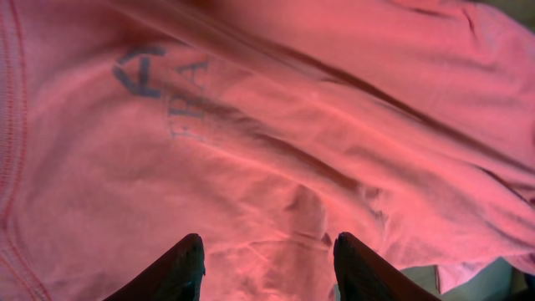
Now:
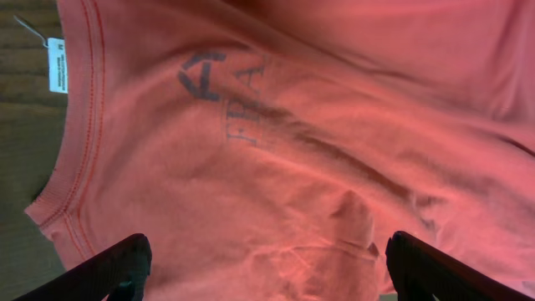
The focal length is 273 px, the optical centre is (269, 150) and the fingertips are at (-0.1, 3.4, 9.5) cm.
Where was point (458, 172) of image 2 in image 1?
[402, 166]
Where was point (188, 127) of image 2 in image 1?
[128, 125]
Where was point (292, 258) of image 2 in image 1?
[249, 254]
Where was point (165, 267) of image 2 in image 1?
[113, 275]
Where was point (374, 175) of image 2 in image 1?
[324, 169]
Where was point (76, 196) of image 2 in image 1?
[0, 206]
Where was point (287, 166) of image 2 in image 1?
[238, 162]
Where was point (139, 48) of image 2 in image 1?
[65, 41]
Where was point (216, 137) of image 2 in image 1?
[160, 135]
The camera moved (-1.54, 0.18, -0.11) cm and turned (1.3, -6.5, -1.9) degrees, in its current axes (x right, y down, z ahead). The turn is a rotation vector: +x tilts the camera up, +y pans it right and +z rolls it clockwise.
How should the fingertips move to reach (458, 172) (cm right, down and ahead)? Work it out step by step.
Match in image 1: (402, 166)
Lens distortion: small
With the camera's turn undone = (402, 166) rotated by (-1.3, 6.5, 1.9) degrees = (442, 179)
Shift in x = 442 - 458 = -16 px
Pixels from centre = 442 - 269 = 173 px
Depth = (focal length × move right - pixels from centre × move ahead) / shift = (273 × (-1.54) - 173 × (-0.11)) / (-16) = (-420.42 - (-19.03)) / (-16) = -401.39 / (-16) = 25.1 cm
Right of the camera ≈ 17.6 cm
Down from the camera ≈ 2.0 cm
From the fingertips = (right, down, depth) - fingertips = (17.6, 2.0, 25.1) - (-0.1, 3.4, 9.5) = (17.7, -1.4, 15.6) cm
Between the fingers? no
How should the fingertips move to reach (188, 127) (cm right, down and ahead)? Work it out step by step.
Match in image 1: (128, 125)
Lens distortion: small
With the camera's turn undone = (128, 125) rotated by (-1.3, 6.5, 1.9) degrees = (166, 128)
Shift in x = 166 - 188 = -22 px
Pixels from centre = 166 - 269 = -103 px
Depth = (focal length × move right - pixels from centre × move ahead) / shift = (273 × (-1.54) - (-103) × (-0.11)) / (-22) = (-420.42 - 11.33) / (-22) = -431.75 / (-22) = 19.6 cm
Right of the camera = (x - centre x) × depth / focal length = (188 - 269) × 19.6 / 273 = -5.8 cm
Down from the camera = (y - centre y) × depth / focal length = (127 - 150) × 19.6 / 273 = -1.7 cm
From the fingertips = (right, down, depth) - fingertips = (-5.8, -1.7, 19.6) - (-0.1, 3.4, 9.5) = (-5.7, -5.1, 10.1) cm
Between the fingers? no
